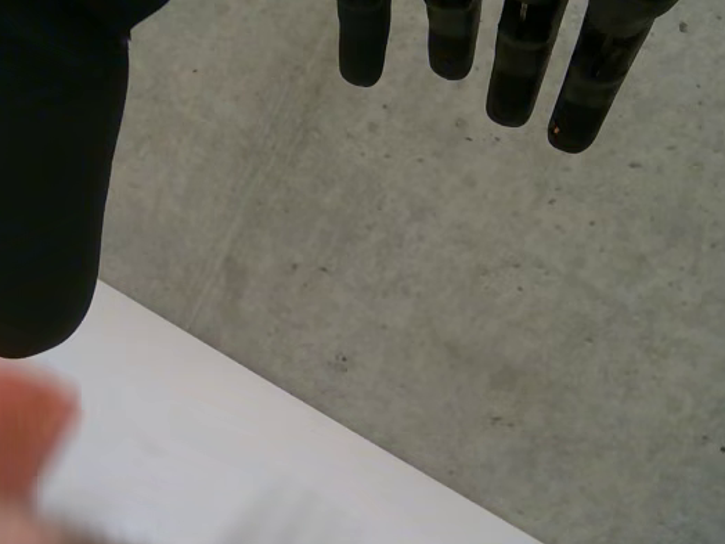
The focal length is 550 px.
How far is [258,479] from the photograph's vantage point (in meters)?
0.517

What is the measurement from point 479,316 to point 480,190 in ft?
0.496

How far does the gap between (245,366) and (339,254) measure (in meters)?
0.200

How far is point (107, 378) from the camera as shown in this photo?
544mm

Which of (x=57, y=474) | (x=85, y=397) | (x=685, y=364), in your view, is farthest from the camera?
(x=685, y=364)

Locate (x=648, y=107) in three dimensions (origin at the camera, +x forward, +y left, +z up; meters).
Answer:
(0.612, -0.317, 0.183)

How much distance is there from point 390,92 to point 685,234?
37.3 centimetres

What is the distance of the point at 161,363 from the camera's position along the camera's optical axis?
62.7cm

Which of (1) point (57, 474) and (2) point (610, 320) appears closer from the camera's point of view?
(1) point (57, 474)

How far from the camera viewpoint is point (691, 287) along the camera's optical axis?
62.1 centimetres

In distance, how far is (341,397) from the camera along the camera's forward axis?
0.708 meters

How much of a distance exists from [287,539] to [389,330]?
292 millimetres

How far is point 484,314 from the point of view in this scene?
666mm

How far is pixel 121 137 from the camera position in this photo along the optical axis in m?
0.731

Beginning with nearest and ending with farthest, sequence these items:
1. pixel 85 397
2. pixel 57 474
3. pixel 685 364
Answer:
pixel 57 474 → pixel 85 397 → pixel 685 364

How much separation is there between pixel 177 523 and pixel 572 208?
51.9cm

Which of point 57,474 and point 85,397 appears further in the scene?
point 85,397

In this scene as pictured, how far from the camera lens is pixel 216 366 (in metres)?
0.688

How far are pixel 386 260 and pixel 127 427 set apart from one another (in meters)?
0.347

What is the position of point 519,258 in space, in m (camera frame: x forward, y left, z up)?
(0.652, -0.185, 0.016)

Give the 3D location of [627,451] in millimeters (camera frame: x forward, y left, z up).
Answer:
(650, -312, -212)

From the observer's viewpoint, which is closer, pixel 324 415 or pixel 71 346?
pixel 71 346

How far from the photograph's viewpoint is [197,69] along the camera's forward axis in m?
0.703
